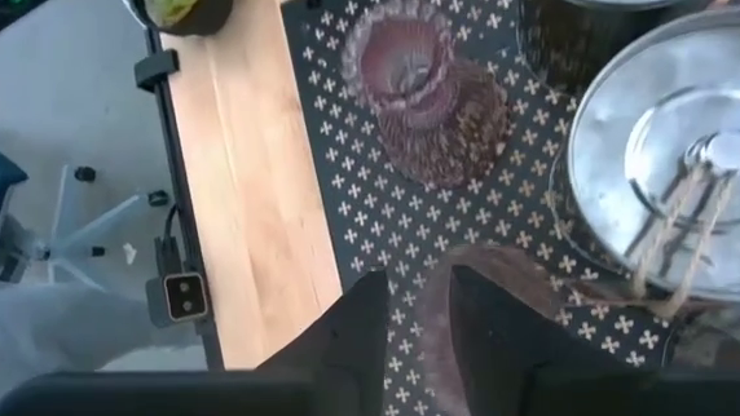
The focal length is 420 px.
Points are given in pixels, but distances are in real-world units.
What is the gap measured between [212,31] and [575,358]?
469mm

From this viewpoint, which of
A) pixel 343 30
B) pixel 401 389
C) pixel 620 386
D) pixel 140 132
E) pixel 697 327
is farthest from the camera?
pixel 140 132

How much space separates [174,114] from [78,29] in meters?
1.75

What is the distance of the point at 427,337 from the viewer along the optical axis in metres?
0.21

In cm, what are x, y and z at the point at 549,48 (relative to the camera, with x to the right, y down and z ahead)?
(7.2, -6.4, 16.6)

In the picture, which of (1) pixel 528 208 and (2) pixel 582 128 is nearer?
(2) pixel 582 128

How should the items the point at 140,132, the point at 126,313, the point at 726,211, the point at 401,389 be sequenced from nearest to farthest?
the point at 726,211 < the point at 401,389 < the point at 126,313 < the point at 140,132

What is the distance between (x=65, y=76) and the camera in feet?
5.77

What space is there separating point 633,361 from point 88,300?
98.8cm

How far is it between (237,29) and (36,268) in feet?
4.35

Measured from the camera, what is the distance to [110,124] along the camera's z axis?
1647 millimetres

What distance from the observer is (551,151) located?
0.20 m

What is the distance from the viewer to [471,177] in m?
0.21

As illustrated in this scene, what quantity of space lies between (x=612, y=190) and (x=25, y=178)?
1.36m

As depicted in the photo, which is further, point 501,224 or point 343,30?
point 343,30

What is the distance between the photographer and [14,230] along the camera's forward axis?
1.15 metres

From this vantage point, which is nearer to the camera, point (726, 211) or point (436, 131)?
point (726, 211)

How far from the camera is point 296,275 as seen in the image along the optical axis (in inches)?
15.62

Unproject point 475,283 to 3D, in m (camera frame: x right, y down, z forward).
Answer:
(0.023, 0.017, 0.091)

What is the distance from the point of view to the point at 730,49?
0.323 feet

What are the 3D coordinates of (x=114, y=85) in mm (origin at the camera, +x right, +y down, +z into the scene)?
(-997, -477, 1657)

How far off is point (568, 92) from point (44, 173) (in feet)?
6.97

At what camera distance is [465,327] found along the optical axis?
89mm
